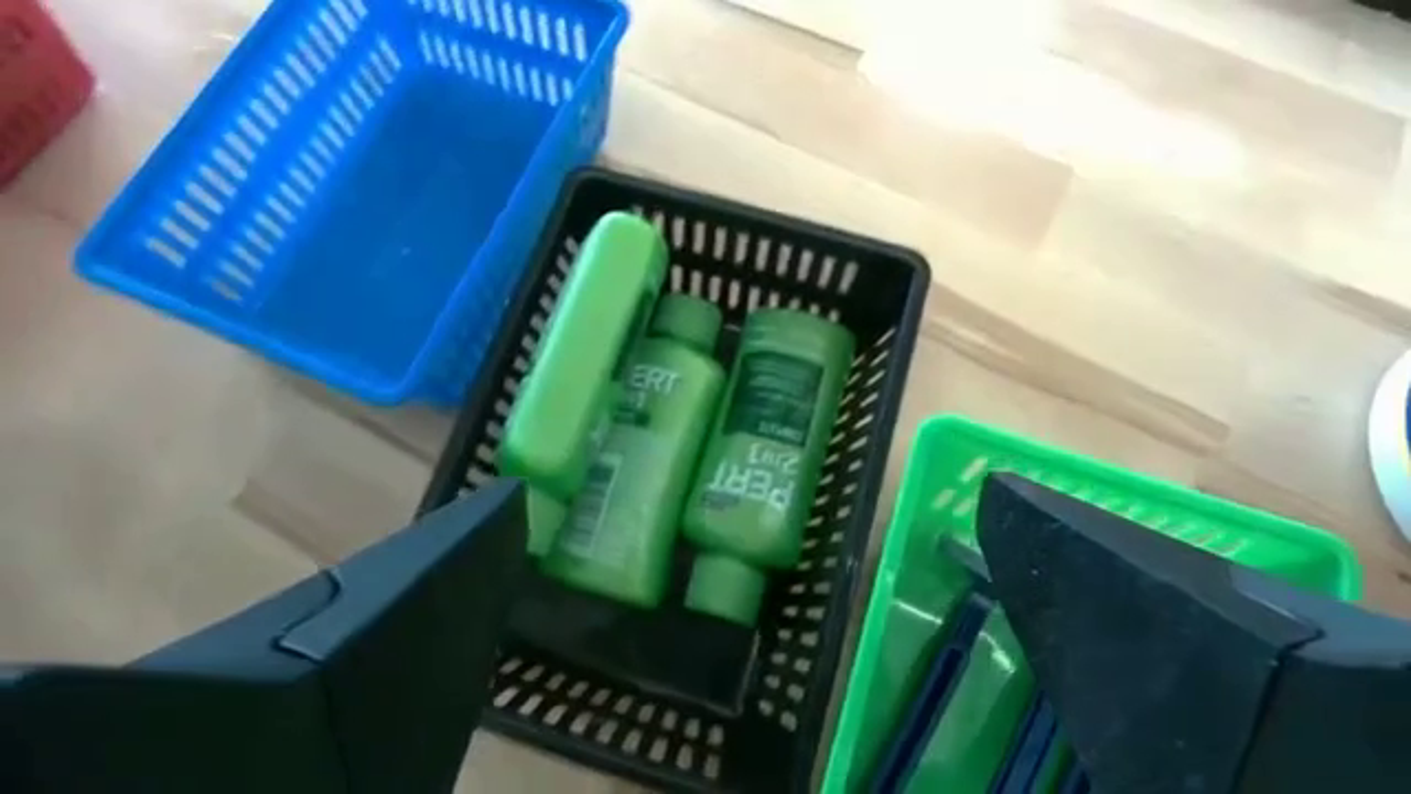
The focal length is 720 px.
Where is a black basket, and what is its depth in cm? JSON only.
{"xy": [673, 698], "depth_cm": 21.6}
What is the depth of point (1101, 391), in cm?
25.0
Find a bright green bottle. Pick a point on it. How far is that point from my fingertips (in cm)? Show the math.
Where the fingertips would meet: at (776, 521), depth ≈ 10.9 cm
Bright green bottle: at (556, 428), depth ≈ 19.6 cm
Forward = object depth − fingertip depth = 19.6 − 10.9 = 8.7 cm
Right of the fingertips ≈ -5.2 cm
Down from the fingertips ≈ -1.1 cm
Total distance = √(forward² + right² + down²) = √(8.7² + (-5.2)² + (-1.1)²) = 10.2 cm
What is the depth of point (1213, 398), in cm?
24.9
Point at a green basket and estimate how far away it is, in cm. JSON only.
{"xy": [962, 451], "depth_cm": 19.4}
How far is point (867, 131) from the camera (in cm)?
28.7
